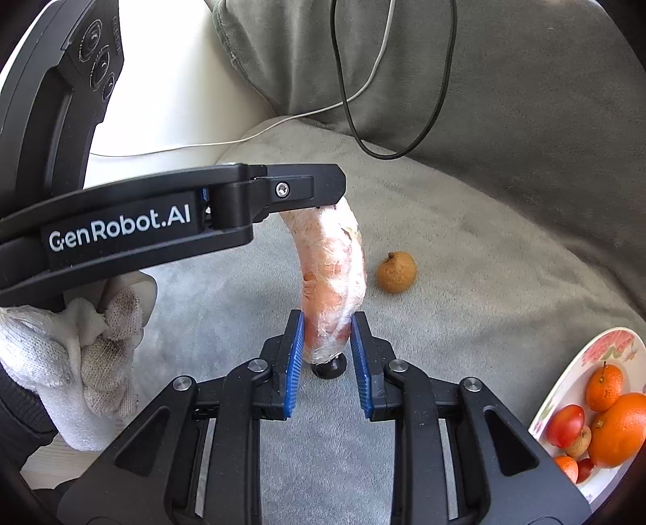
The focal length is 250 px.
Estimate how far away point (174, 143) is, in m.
0.25
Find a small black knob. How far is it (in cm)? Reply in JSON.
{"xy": [329, 368], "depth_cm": 15.6}
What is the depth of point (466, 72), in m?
0.12
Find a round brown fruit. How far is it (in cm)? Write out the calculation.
Pixel: (396, 273)
Endpoints: (382, 290), (411, 256)
Size in pixels = sqrt((411 - 382)^2 + (290 - 256)^2) = 45 px
Physical size: about 3.1 cm
Distance = focal length * physical size / size in pixels = 250 * 3.1 / 45 = 17.2 cm
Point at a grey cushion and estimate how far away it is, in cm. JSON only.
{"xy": [464, 291], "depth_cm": 15.8}
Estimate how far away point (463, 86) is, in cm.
12.7
